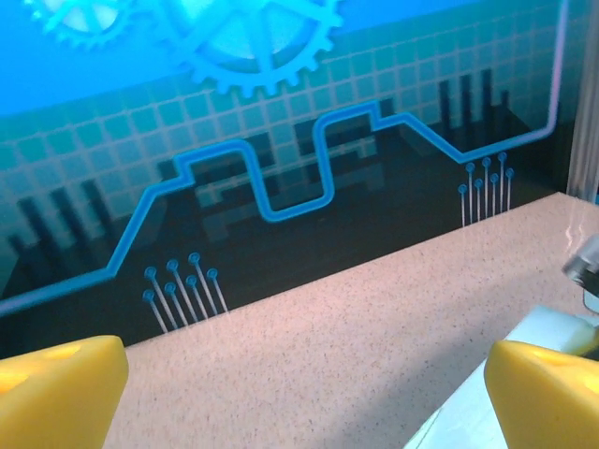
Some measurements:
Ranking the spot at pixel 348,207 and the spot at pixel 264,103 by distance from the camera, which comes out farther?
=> spot at pixel 348,207
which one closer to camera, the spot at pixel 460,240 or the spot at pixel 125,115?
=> spot at pixel 125,115
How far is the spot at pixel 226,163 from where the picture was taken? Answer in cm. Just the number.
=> 57
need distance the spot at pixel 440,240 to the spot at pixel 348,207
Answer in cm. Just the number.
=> 21
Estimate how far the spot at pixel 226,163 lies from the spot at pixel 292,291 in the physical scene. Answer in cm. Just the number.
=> 27
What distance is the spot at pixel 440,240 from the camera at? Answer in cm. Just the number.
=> 72
